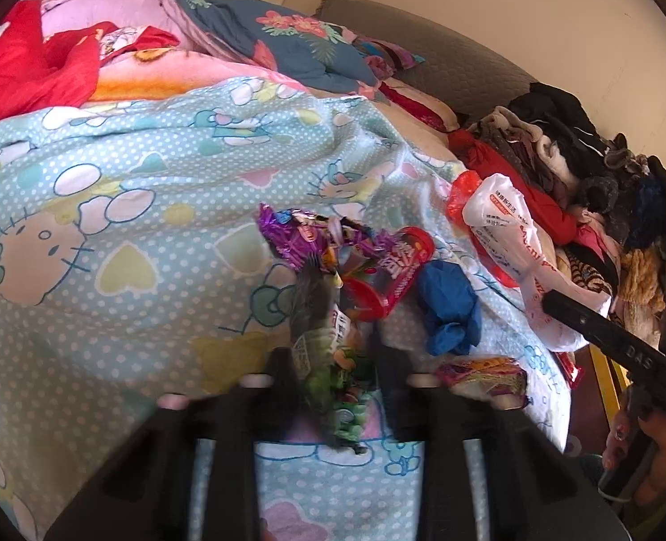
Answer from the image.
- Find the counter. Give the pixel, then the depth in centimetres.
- This photo doesn't show any counter.
